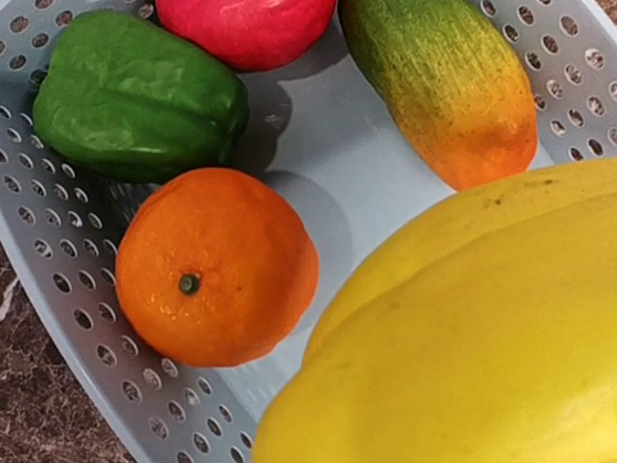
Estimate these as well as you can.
Let me check the distance from the spot at [195, 266] to the spot at [59, 212]. I need it in cm. Answer: roughly 7.5 cm
In this picture, how far from the camera is the spot at [59, 212], in cm? Answer: roughly 15.9 cm
Checking: how far is the spot at [239, 346] from my camera right now, in cm? Answer: roughly 14.0 cm
how far the spot at [259, 366] from the spot at [239, 346]
I need it in cm. Answer: roughly 6.0 cm
